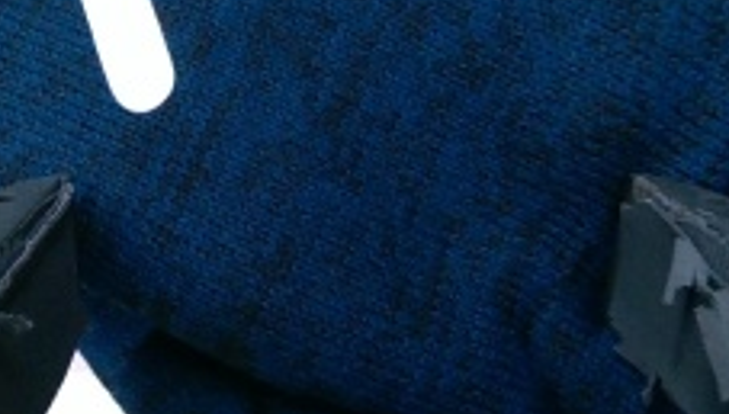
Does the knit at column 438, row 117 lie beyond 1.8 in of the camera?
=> yes
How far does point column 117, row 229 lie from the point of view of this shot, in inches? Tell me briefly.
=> 4.0 in from the camera.
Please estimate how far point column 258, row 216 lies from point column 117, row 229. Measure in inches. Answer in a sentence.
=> That's roughly 0.8 in.
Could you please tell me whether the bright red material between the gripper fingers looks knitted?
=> It looks knitted, but it's blue, not red.
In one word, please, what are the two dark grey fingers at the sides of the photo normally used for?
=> Gripping
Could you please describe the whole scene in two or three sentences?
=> A dark blue, black-flecked knitted material fills most of the view, with a darker fold near the bottom. Worn, dark grey gripper fingers with ragged edges reach in from the left and right. Plain white areas show at the top left and bottom left.
